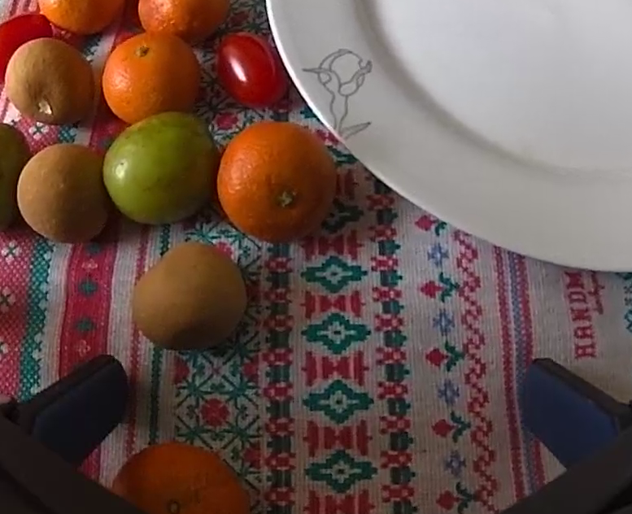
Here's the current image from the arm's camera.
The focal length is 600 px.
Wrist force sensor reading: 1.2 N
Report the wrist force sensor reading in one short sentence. The wrist force sensor reads 1.2 N.
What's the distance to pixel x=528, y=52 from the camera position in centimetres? 18.8
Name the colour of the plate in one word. White
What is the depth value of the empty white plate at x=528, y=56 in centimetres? 18.7
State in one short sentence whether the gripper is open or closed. The gripper is open.
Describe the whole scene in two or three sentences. Several round fruits in orange, green and brown, along with a couple of shiny red oval items, sit on a patterned cloth. Part of a pale plate with a line-drawn flower on its rim is at the upper right. Two dark gripper fingers reach in from the lower corners.
